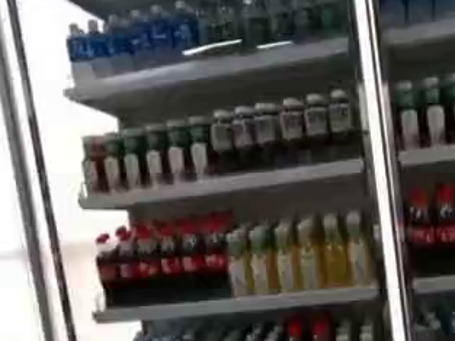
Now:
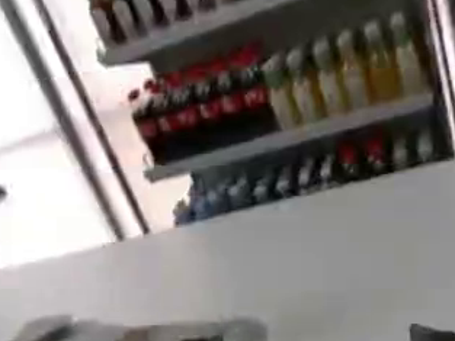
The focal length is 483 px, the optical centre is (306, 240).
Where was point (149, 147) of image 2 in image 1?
[104, 289]
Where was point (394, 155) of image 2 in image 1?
[337, 338]
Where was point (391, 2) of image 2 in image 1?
[350, 202]
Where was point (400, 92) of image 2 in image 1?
[349, 281]
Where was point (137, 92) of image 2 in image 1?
[106, 236]
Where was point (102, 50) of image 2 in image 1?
[84, 194]
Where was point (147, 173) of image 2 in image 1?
[96, 314]
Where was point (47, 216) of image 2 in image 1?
out of view
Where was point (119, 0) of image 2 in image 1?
[112, 157]
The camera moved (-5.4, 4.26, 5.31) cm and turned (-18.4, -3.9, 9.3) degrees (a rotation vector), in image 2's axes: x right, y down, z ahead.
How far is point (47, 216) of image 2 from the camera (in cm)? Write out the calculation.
In image 1: out of view, so can't triangulate
Depth by eye ≈ 248.1 cm
